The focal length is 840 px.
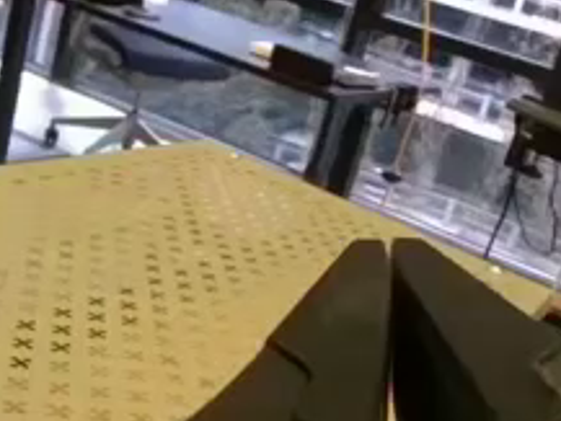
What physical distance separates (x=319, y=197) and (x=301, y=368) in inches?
15.99

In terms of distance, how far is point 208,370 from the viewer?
277 mm

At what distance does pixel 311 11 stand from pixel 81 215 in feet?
11.048

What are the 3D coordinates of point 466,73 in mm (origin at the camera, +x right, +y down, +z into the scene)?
(771, -569, 3406)

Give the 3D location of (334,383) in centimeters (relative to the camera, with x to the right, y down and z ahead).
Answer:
(0.4, 1.4, 6.9)

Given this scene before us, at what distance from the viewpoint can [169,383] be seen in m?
0.265

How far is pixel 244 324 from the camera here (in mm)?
315

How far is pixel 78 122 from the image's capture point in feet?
11.513

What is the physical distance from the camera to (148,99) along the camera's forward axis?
12.144 ft

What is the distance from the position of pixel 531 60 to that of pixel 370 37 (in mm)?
680

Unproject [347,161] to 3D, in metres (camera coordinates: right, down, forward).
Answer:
(0.195, -0.144, 2.401)

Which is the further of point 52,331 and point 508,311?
point 52,331

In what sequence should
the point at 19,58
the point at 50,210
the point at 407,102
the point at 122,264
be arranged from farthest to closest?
the point at 19,58
the point at 407,102
the point at 50,210
the point at 122,264

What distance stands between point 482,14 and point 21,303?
3307 millimetres

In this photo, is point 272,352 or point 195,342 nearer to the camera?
point 272,352

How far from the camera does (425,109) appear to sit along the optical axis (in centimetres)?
349.0

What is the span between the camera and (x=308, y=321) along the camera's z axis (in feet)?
0.264

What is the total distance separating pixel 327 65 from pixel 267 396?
2.124 metres

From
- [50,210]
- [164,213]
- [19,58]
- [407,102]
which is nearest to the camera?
[50,210]

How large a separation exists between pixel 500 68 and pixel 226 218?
10.290 ft

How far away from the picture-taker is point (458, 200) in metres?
3.483

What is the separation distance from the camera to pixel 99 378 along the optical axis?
0.256m
